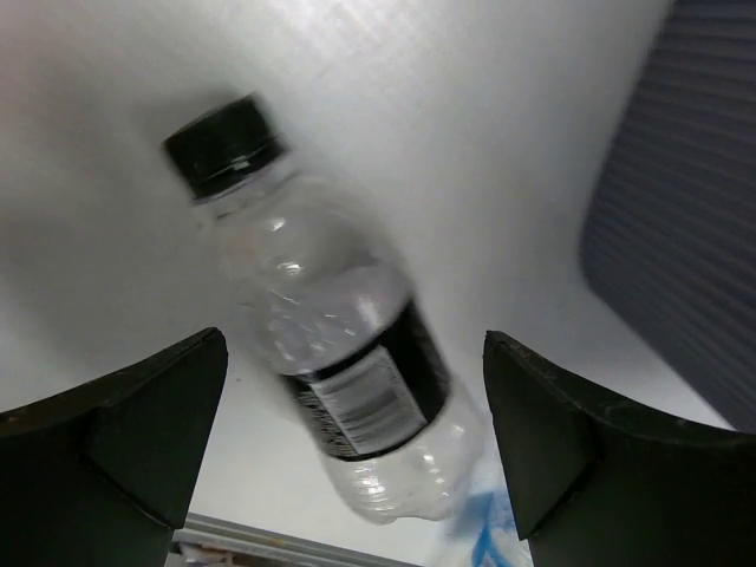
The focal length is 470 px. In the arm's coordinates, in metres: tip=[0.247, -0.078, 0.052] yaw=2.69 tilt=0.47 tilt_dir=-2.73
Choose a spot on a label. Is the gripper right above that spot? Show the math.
Label: at (369, 402)
Where the gripper would land: (352, 340)
Offset right in the image ≈ 0.001 m
Offset up in the image ≈ -0.012 m
Image right, in the arm's axes = (cos(yaw), sin(yaw)) = (cos(2.69), sin(2.69)) = (-0.900, 0.436)
Image up, in the arm's axes = (-sin(yaw), cos(yaw)) = (-0.436, -0.900)
Move = offset right * image right + offset up * image up = 0.001 * (-0.900, 0.436) + (-0.012) * (-0.436, -0.900) = (0.004, 0.011) m
New position = tip + move = (0.247, -0.078) + (0.004, 0.011) = (0.251, -0.067) m
Length of the move = sqrt(0.004^2 + 0.011^2) = 0.012 m
Lined up (within 0.02 m)? 0.012 < 0.02, so yes
